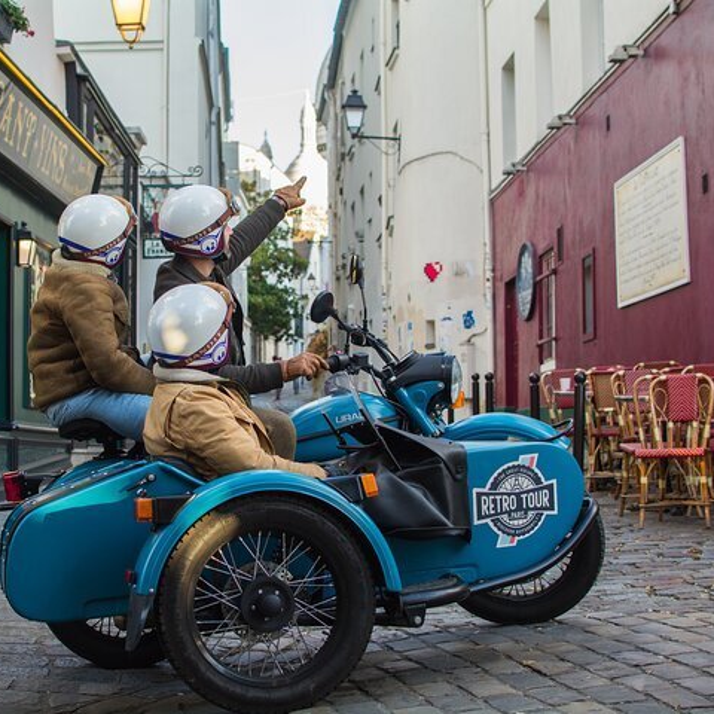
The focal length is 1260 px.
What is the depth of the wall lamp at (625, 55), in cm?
1263.7
